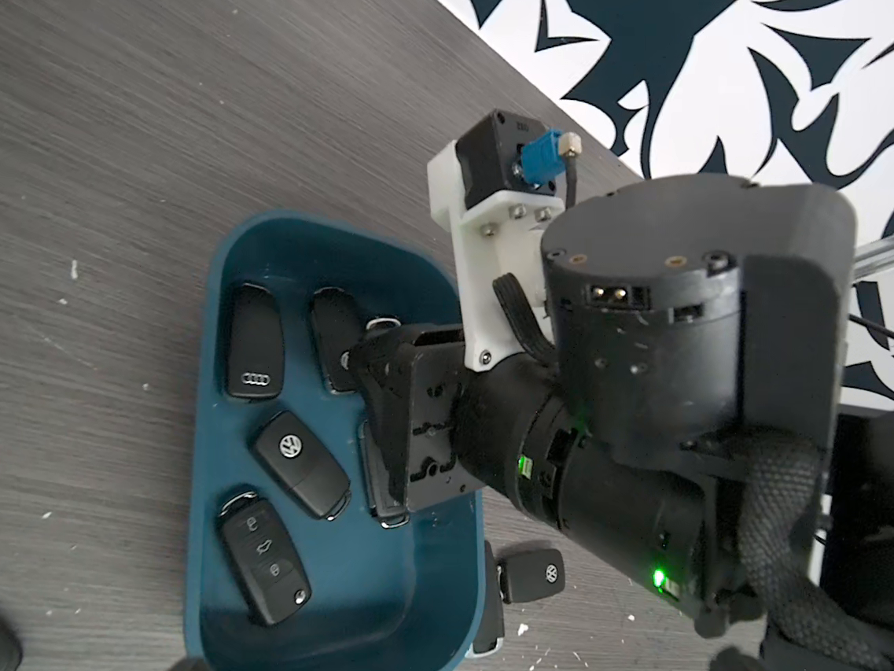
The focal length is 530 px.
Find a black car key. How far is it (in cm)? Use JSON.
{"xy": [256, 540], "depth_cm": 29.2}
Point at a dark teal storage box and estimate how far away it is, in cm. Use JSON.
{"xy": [372, 645], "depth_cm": 32.0}
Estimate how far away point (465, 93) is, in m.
0.520
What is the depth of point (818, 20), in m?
0.528
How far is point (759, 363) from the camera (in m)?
0.119
